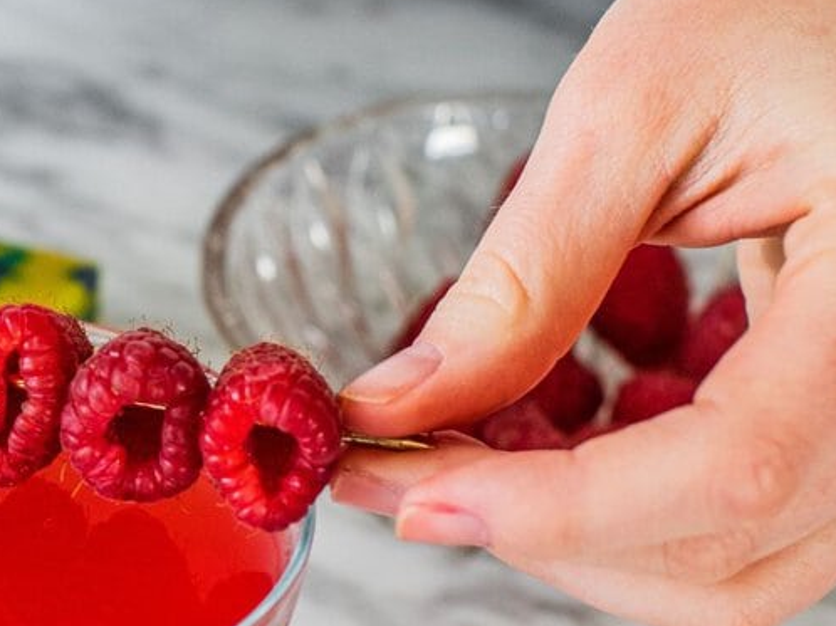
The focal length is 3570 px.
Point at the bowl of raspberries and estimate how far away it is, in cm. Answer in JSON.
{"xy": [417, 229], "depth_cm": 71.2}
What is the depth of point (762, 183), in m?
0.55
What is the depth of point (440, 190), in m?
0.72
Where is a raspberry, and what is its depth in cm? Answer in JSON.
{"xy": [271, 435], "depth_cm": 52.8}
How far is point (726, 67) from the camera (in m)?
0.56
